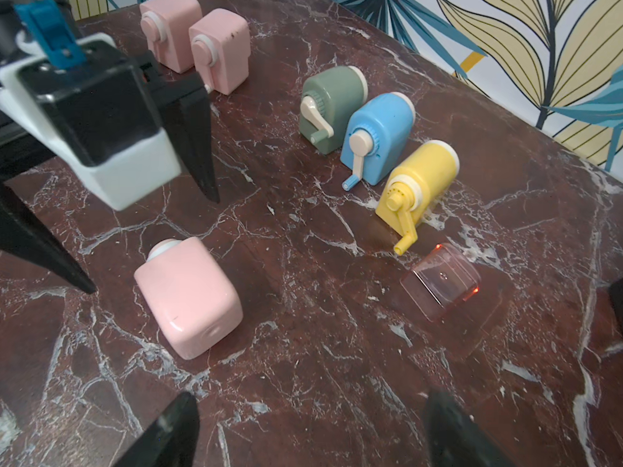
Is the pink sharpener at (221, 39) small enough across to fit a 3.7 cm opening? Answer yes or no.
No
